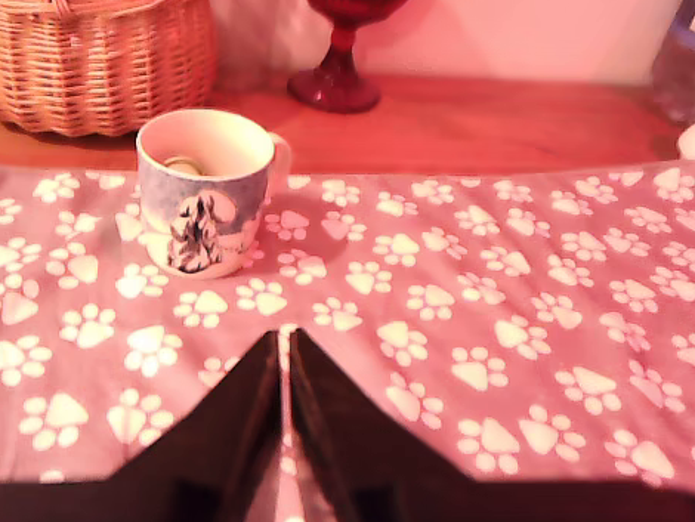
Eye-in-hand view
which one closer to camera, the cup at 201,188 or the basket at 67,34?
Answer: the cup
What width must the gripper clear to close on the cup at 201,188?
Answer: 3.3 inches
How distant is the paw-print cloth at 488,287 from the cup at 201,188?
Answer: 8.1 inches
